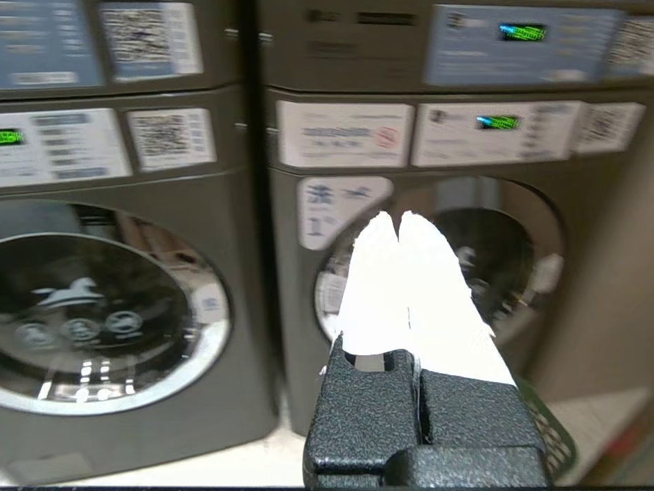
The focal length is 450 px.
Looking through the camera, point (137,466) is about 120cm away.
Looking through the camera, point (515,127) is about 71cm away.
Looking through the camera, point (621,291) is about 103cm away.
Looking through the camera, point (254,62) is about 66cm away.
